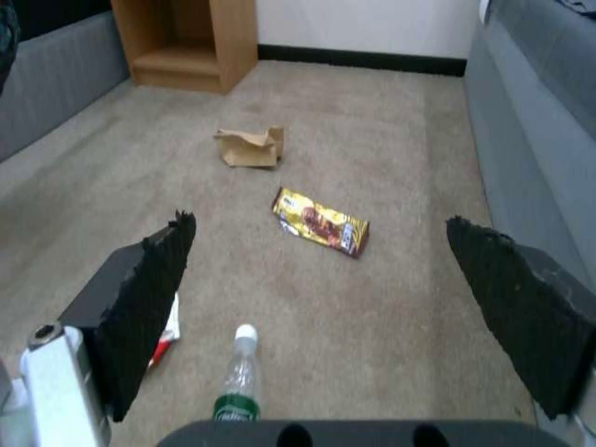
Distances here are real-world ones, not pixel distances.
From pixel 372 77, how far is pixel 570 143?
0.874 m

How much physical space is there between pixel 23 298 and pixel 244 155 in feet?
1.564

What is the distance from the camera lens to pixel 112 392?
0.073 m

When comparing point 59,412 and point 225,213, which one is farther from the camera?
point 225,213

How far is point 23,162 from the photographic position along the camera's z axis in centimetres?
81.6

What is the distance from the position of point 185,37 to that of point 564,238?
4.580 ft

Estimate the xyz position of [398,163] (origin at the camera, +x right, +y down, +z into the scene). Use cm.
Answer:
(25.3, -11.6, 76.8)

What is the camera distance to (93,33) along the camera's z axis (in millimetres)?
1032

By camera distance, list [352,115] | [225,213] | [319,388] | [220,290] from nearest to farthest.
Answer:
[319,388], [220,290], [225,213], [352,115]

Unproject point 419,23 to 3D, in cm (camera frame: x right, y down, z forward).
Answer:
(43.4, -54.2, 108.4)

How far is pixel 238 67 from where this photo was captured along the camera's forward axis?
1129 millimetres

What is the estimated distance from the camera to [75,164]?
0.803 metres

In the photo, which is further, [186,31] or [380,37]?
[186,31]

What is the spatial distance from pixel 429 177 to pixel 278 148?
1.217 ft

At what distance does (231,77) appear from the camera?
109.4 centimetres

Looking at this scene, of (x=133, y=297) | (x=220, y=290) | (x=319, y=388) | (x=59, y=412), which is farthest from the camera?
(x=220, y=290)

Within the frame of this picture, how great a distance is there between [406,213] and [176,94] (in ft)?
2.866

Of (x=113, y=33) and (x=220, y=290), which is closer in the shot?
(x=220, y=290)

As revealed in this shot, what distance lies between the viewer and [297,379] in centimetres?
43.1

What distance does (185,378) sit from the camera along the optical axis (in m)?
0.434

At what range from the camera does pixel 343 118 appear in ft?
3.059

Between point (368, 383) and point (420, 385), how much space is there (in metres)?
0.072

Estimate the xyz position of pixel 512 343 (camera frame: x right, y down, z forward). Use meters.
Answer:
(0.065, 0.027, 0.092)
